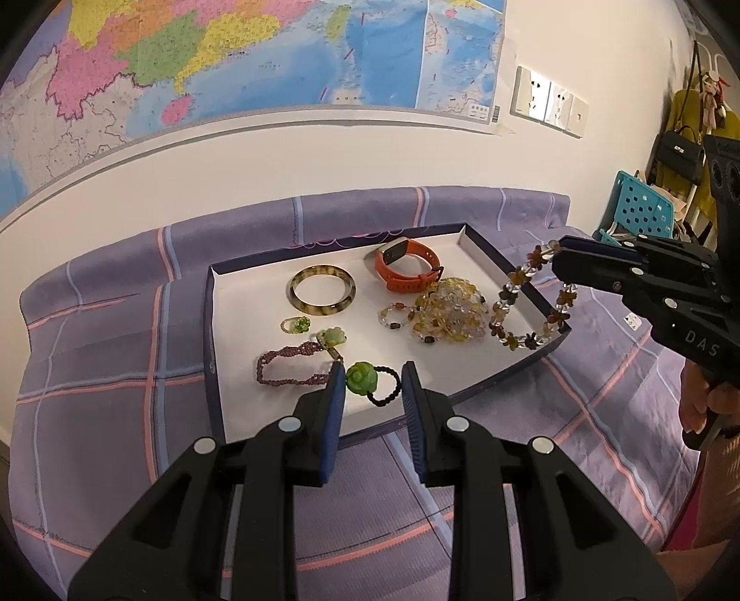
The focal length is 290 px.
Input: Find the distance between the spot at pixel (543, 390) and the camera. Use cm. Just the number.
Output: 21
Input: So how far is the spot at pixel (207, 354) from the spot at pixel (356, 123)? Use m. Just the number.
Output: 0.29
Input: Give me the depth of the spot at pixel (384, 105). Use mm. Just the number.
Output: 280
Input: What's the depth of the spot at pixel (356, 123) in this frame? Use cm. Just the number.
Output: 29
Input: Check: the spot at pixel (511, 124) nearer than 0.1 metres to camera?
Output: no
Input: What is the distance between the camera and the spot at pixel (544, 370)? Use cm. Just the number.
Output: 22
